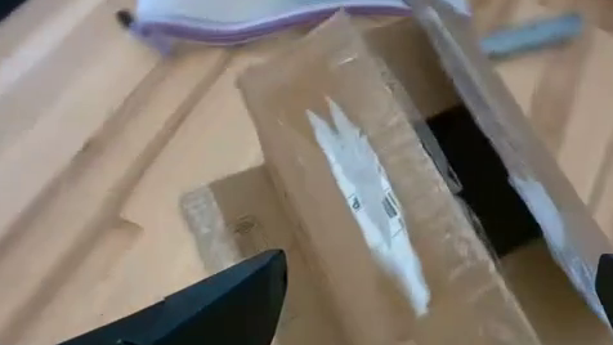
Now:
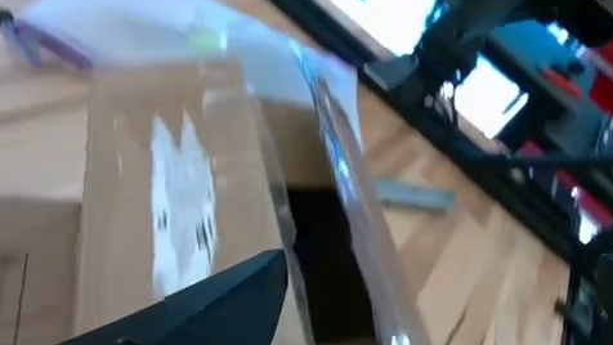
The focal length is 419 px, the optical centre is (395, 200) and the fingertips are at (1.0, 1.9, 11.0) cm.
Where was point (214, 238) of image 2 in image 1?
[397, 204]
